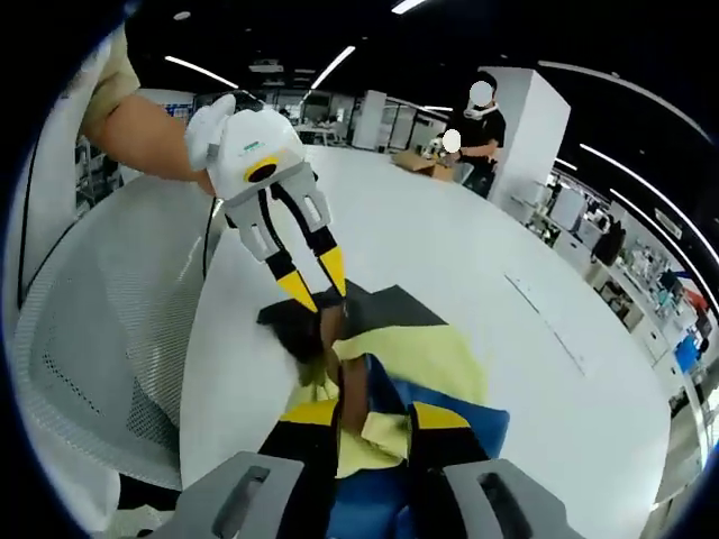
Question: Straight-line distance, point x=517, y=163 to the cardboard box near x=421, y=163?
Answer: Roughly 1905 millimeters.

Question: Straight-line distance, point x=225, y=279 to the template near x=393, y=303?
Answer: Roughly 226 millimeters.

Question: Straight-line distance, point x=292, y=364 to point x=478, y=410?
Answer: Roughly 172 millimeters.

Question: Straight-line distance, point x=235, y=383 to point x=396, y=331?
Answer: Roughly 158 millimeters.

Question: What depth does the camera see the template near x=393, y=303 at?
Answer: About 244 millimeters from the camera.

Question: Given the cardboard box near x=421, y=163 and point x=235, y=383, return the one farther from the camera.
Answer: The cardboard box near x=421, y=163 is further.

